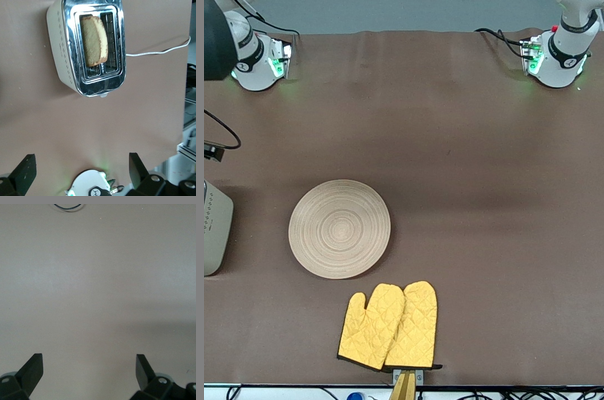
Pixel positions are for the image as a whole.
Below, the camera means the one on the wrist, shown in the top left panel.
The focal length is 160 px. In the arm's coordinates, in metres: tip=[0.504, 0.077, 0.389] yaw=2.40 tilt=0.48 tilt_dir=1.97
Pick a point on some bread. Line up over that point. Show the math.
Bread: pixel (94, 40)
Where the gripper would land: (36, 84)
Offset right in the picture ≈ 0.110 m
Offset up in the picture ≈ 0.123 m
Picture right, in the arm's axes = (cos(yaw), sin(yaw)) = (cos(2.40), sin(2.40)) = (-0.737, 0.675)
Picture up, in the arm's axes = (-sin(yaw), cos(yaw)) = (-0.675, -0.737)
Move = offset right * picture right + offset up * picture up = 0.110 * (-0.737, 0.675) + 0.123 * (-0.675, -0.737) = (-0.164, -0.016) m
Goal = tip + move = (0.504, 0.077) + (-0.164, -0.016) = (0.340, 0.061) m
Length of the move = sqrt((-0.164)^2 + (-0.016)^2) = 0.165 m
Already lined up (within 0.02 m)? 0.165 >= 0.02, so no
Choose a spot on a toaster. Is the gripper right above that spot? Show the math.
Toaster: pixel (64, 49)
Where the gripper would land: (36, 84)
Offset right in the picture ≈ 0.058 m
Offset up in the picture ≈ 0.106 m
Picture right, in the arm's axes = (cos(yaw), sin(yaw)) = (cos(2.40), sin(2.40)) = (-0.737, 0.675)
Picture up, in the arm's axes = (-sin(yaw), cos(yaw)) = (-0.675, -0.737)
Move = offset right * picture right + offset up * picture up = 0.058 * (-0.737, 0.675) + 0.106 * (-0.675, -0.737) = (-0.114, -0.039) m
Goal = tip + move = (0.504, 0.077) + (-0.114, -0.039) = (0.390, 0.038) m
Length of the move = sqrt((-0.114)^2 + (-0.039)^2) = 0.120 m
Lined up (within 0.02 m)? 0.120 >= 0.02, so no
